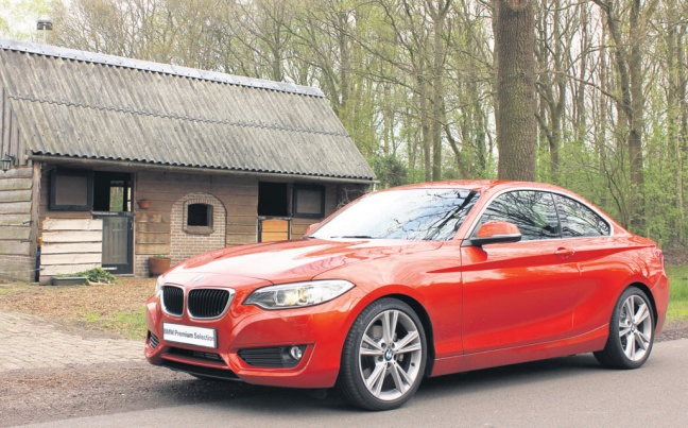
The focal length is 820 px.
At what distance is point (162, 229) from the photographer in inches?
810

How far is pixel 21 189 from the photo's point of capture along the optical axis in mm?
18516

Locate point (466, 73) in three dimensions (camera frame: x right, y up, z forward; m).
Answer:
(3.49, 3.99, 23.45)

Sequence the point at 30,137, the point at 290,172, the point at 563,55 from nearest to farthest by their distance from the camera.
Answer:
1. the point at 30,137
2. the point at 290,172
3. the point at 563,55

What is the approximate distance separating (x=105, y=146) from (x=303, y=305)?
577 inches

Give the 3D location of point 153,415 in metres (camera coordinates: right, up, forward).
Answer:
(-1.27, -1.34, 5.48)

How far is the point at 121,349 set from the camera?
860 centimetres

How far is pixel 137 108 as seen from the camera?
67.8ft

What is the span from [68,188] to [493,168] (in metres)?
19.8

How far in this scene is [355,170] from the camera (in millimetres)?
23219

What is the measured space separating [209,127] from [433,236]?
1594 cm

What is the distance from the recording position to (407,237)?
21.0 feet

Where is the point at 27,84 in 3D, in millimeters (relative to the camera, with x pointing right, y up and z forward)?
(-7283, 2977, 18953)

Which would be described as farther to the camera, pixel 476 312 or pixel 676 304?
pixel 676 304

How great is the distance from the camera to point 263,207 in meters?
23.6

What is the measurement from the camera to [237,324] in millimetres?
5375

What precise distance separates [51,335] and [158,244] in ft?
35.2

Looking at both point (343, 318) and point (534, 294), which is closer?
point (343, 318)

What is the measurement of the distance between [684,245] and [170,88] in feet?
55.8

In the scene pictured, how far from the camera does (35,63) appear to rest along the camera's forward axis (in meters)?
19.8

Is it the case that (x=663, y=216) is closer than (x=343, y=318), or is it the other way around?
(x=343, y=318)

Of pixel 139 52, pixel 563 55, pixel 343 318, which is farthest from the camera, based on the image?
pixel 139 52

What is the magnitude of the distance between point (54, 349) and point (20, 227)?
1096 cm
